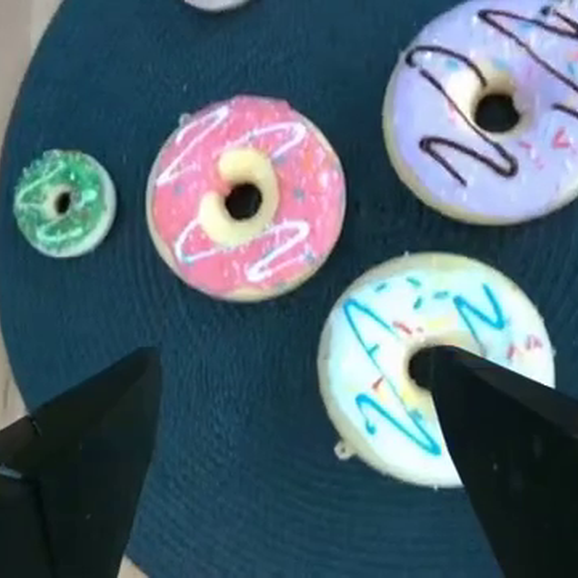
1. What's the minimum gripper opening that fits around the pink frosted donut at pixel (246, 142)? Use inches. Round it.
Somewhere near 3 inches.
2. How far does the camera sit from the pink frosted donut at pixel (246, 142)? Use inches. Round it.
8 inches, roughly.
